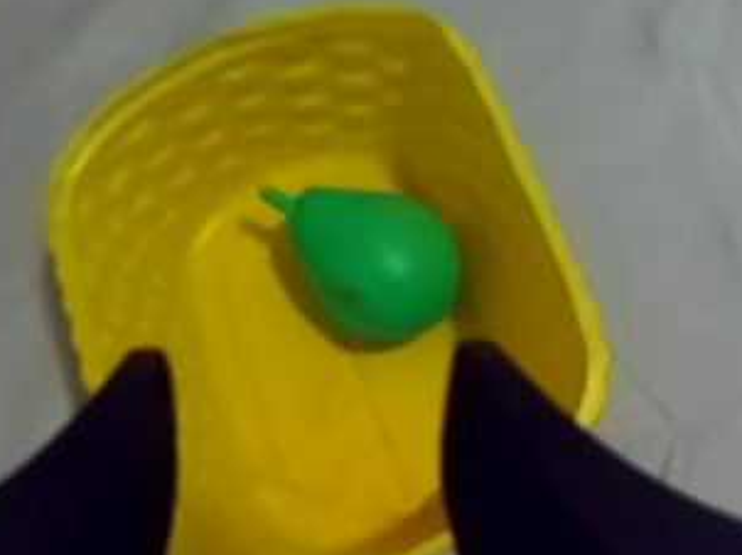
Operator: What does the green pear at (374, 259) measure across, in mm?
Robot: 76 mm
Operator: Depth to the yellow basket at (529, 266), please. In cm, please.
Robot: 36.9 cm
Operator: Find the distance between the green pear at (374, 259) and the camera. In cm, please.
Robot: 42.8 cm
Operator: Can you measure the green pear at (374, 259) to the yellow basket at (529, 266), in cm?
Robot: 8.2 cm
